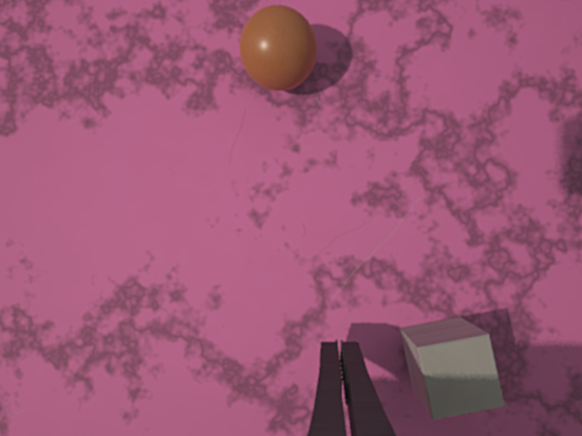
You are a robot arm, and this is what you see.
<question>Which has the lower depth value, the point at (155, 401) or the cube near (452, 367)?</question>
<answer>cube near (452, 367)</answer>
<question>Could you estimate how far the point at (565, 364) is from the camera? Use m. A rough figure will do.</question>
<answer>0.12</answer>
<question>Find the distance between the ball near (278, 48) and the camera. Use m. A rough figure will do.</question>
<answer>0.11</answer>
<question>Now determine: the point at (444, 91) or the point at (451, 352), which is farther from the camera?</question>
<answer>point at (444, 91)</answer>
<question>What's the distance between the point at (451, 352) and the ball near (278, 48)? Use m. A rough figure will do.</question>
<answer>0.10</answer>
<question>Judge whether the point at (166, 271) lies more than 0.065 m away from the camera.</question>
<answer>Yes</answer>
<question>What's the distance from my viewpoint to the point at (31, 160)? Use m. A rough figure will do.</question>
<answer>0.13</answer>
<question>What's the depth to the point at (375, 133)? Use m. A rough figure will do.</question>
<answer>0.13</answer>
